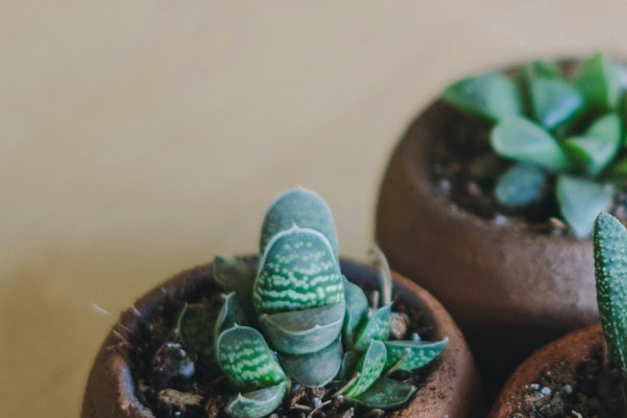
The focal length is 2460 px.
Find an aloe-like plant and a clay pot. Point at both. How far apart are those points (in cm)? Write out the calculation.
Aloe-like plant: pixel (303, 318), depth: about 40.8 cm
Clay pot: pixel (558, 271), depth: about 45.9 cm
Difference in the image plane: about 4.4 cm
Depth difference = 45.9 - 40.8 = 5.1 cm
Straight-line distance = sqrt(difference in the image plane^2 + depth difference^2) = sqrt(4.4^2 + 5.1^2) = 6.7 cm
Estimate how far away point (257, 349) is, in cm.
40.8
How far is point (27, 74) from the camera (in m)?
0.62
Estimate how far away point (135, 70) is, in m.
0.62
